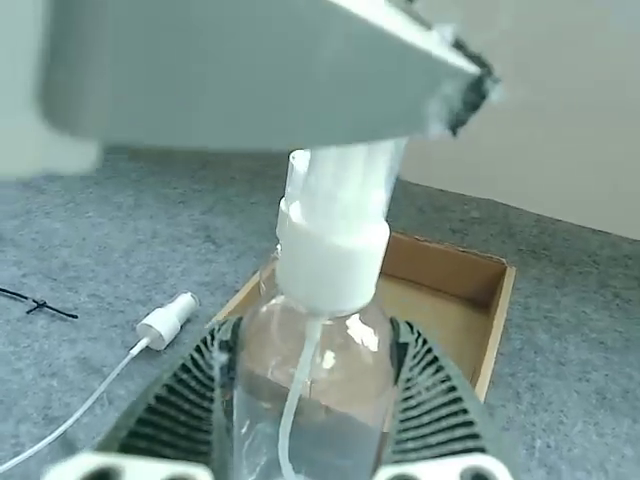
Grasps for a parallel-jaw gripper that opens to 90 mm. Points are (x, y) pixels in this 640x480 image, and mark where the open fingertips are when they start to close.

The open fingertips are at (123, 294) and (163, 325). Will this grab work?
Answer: No

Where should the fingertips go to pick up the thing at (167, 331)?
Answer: [[141, 315], [196, 349]]

